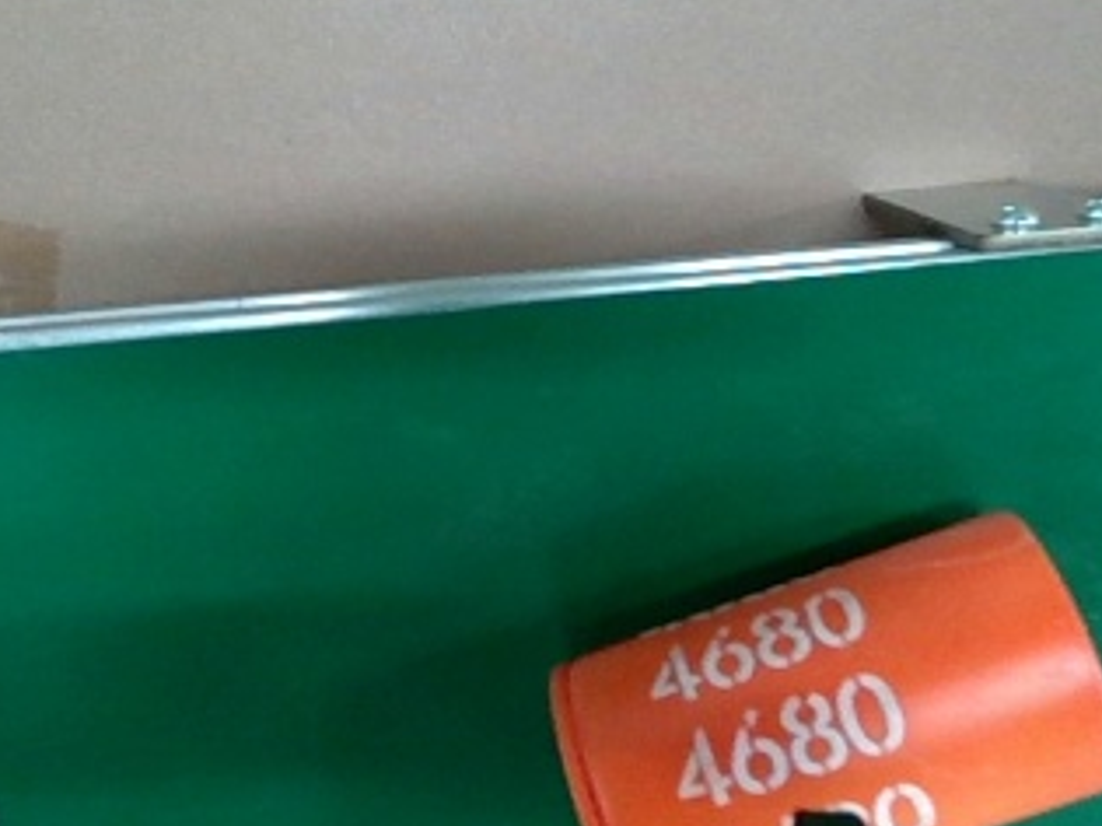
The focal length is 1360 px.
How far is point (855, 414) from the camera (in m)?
0.228
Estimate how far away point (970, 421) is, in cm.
22.8
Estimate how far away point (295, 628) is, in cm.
23.7
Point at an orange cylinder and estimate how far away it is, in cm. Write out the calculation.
Pixel: (918, 687)
Opposite edges: (577, 809), (1088, 639)
Size in the image = √((1088 - 577)² + (809 - 639)²) = 539 px
True size ≈ 8.3 cm
Distance from the camera = focal length · true size / size in the image = 1360 · 8.3 / 539 = 20.9 cm
